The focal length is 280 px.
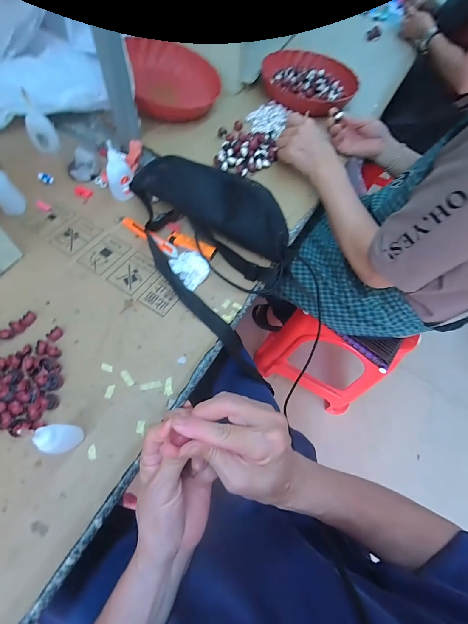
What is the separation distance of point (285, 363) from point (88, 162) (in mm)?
807

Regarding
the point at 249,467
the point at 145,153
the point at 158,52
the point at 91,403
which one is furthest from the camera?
the point at 158,52

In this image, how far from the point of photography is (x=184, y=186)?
18.48 inches

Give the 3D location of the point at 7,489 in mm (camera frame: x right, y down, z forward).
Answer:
(-238, 187, 298)

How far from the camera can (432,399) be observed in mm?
1211

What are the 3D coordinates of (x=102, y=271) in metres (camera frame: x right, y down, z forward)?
(-0.203, -0.063, 0.437)

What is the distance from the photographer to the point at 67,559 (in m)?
0.28

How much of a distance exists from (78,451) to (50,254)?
0.964ft

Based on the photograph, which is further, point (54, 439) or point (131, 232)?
point (131, 232)

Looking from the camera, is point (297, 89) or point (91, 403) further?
point (297, 89)

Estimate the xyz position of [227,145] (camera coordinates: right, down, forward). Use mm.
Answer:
(-13, -339, 578)

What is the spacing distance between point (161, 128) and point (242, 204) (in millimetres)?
347

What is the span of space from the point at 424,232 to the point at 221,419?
1.212ft

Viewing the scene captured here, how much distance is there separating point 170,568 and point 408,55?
1406mm

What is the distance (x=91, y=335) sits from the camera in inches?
15.25

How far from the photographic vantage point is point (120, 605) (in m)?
0.24

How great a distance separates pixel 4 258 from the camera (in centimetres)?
40.5

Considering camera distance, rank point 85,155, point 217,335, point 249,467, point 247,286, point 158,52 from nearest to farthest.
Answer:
point 249,467 → point 217,335 → point 247,286 → point 85,155 → point 158,52

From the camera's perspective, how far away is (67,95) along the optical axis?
56.1 centimetres

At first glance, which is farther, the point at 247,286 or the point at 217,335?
the point at 247,286

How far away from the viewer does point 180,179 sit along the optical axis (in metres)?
0.47

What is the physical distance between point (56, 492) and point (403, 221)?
1.806ft

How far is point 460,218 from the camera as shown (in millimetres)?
352
